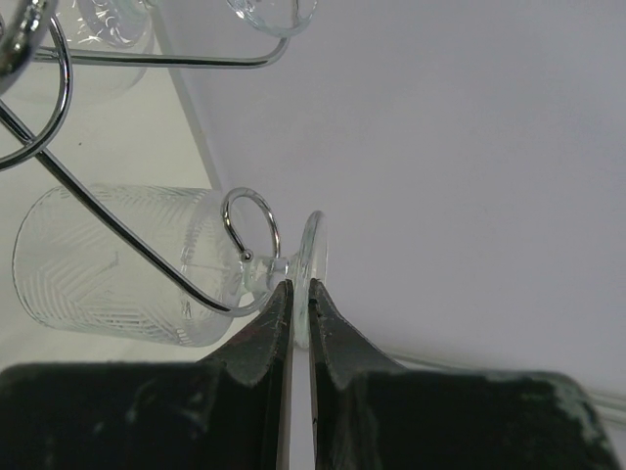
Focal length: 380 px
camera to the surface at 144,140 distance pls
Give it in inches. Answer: 19.2 inches.
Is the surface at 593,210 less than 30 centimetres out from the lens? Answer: Nope.
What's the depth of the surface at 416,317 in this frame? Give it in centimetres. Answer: 62.7 centimetres.
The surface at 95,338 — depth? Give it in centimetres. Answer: 45.1 centimetres.
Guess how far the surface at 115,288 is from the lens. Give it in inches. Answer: 5.4 inches.
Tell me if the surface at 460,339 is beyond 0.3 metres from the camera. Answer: Yep.
